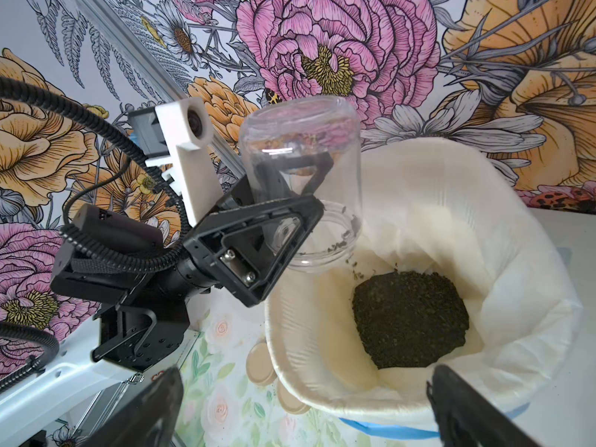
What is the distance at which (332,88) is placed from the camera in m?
0.474

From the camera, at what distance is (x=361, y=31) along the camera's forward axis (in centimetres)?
37.2

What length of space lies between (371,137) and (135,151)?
44.9 cm

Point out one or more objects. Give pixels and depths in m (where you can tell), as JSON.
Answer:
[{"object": "cream bin", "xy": [304, 390], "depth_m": 0.217}, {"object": "clear glass jar", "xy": [302, 166]}]

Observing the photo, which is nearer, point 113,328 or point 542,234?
point 542,234

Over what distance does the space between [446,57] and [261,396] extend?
647mm

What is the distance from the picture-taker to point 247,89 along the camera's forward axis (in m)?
0.584

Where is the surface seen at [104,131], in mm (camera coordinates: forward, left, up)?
(177, 132, 58)

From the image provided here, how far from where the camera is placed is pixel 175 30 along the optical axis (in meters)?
0.538

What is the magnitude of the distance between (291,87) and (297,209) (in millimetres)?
439

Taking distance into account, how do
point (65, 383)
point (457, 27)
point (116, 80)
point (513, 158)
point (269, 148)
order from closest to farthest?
point (269, 148) → point (65, 383) → point (457, 27) → point (513, 158) → point (116, 80)

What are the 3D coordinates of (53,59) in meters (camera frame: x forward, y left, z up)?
(0.534, 0.492, 0.307)

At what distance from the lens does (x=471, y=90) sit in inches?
14.31

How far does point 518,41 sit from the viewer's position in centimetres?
29.7

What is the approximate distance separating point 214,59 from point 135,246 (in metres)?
0.486

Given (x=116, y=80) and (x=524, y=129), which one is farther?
(x=116, y=80)

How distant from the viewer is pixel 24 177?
524 mm

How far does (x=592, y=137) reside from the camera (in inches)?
13.27
